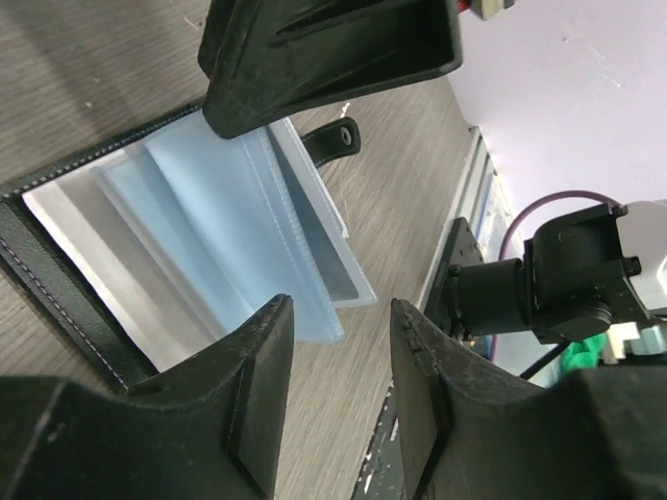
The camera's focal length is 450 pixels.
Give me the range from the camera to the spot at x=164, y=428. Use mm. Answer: 47
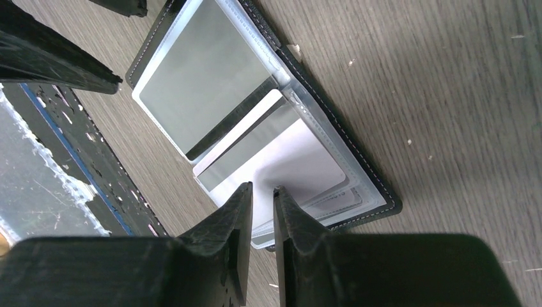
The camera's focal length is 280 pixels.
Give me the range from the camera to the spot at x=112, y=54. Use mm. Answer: 185
